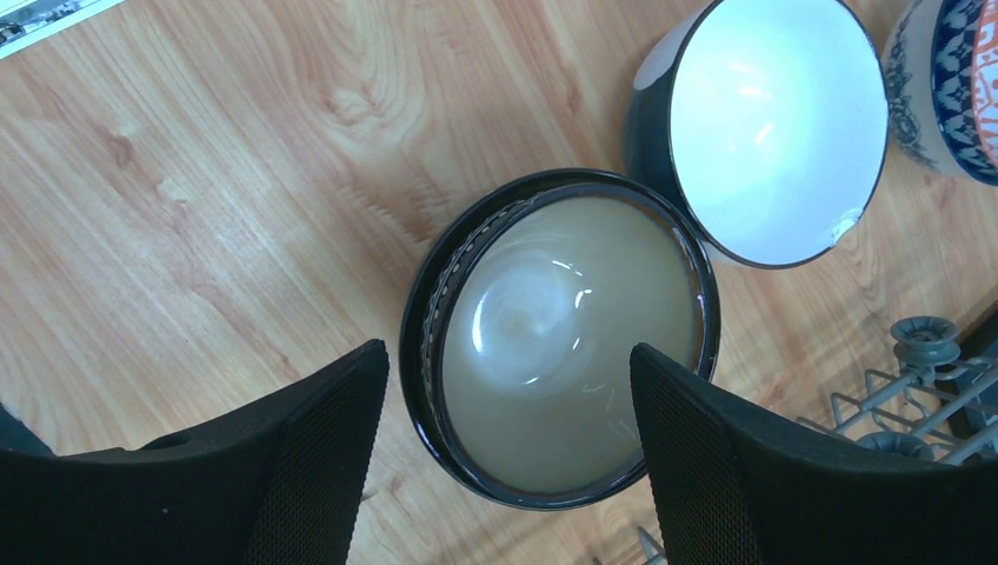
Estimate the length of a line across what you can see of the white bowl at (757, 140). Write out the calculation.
Actual size ≈ 11.5 cm
Opposite edges: (626, 134), (886, 134)
Size in pixels = 886 - 626 = 260 px
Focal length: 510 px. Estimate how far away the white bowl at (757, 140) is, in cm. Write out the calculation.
Distance from the camera = focal length · actual size / size in pixels = 510 · 11.5 / 260 = 22.6 cm
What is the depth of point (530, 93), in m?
0.230
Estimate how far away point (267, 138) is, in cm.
19.9
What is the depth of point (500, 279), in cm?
20.0
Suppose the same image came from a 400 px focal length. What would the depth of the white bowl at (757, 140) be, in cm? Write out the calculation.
Distance from the camera = focal length · actual size / size in pixels = 400 · 11.5 / 260 = 17.7 cm
